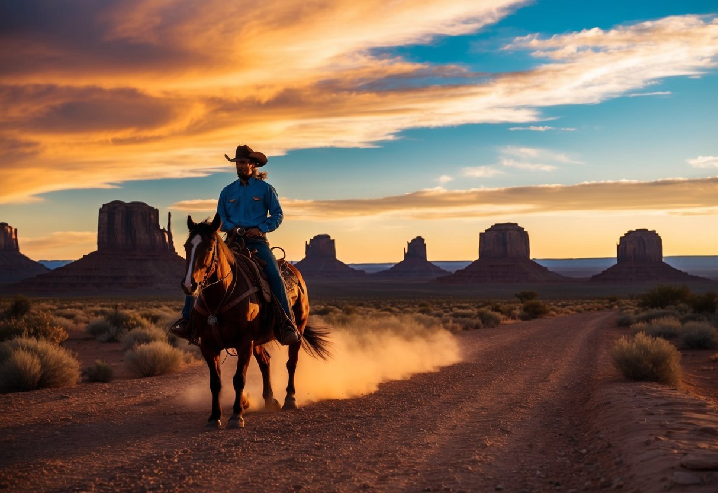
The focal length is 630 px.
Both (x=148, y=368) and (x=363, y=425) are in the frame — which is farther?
(x=148, y=368)

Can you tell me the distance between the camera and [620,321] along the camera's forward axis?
34562 mm

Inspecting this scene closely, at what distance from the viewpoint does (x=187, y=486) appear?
5.73 m

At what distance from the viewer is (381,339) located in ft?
66.8

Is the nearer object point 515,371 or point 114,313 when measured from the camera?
point 515,371

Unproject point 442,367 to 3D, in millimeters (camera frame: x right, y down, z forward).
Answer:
(2123, 3080, 16031)

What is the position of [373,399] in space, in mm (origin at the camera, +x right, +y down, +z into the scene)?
(259, 2668, 11031)

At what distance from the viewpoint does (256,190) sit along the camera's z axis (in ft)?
32.7

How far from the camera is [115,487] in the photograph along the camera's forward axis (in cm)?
566

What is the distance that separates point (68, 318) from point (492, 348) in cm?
2520

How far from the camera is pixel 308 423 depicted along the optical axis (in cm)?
877

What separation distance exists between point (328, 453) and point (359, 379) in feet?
19.7

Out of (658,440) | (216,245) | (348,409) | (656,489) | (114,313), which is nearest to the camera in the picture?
(656,489)

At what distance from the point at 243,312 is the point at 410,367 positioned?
8.20 meters

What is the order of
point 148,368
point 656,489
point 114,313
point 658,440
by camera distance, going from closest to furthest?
point 656,489 < point 658,440 < point 148,368 < point 114,313

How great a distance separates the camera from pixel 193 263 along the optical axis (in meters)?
7.55

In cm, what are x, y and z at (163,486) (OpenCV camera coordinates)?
(-177, 217, 571)

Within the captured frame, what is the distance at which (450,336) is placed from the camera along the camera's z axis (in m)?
26.0

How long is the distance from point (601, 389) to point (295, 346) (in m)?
5.71

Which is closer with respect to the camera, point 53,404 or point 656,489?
point 656,489

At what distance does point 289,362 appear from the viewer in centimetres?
1087

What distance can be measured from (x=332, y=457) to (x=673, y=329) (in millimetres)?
22667

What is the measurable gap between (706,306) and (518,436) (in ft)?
109
